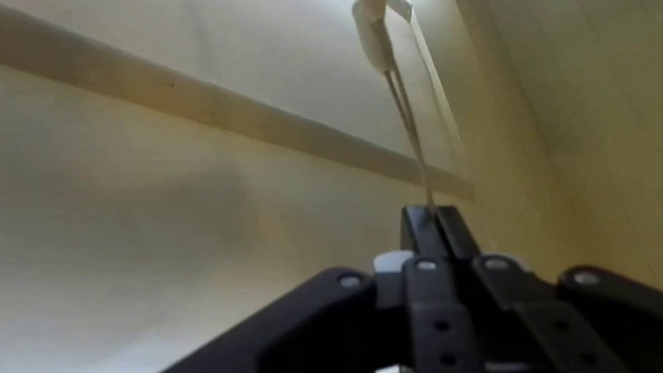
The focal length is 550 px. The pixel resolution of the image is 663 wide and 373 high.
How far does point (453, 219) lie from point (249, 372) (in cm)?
8.2

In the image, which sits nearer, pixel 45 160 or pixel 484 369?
pixel 484 369

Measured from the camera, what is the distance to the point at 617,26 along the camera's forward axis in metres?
0.757

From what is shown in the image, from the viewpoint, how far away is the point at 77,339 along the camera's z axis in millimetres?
208

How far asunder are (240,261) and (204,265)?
26 mm

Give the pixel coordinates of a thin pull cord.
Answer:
(405, 104)

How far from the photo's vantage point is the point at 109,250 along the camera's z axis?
0.228 m

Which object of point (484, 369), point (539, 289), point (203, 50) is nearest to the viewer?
point (484, 369)

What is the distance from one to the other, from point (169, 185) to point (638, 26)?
722 mm

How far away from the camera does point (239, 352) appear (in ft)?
0.324

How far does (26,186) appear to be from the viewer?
0.207m

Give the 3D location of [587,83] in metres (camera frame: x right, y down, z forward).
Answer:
(0.365, -0.148, 0.782)

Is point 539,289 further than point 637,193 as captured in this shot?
No

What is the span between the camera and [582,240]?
2.586ft

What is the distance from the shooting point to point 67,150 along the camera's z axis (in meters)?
0.224

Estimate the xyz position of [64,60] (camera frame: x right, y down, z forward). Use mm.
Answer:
(-112, -53, 232)

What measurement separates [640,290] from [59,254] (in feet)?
0.634

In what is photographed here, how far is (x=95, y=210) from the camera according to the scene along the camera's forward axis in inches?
8.95
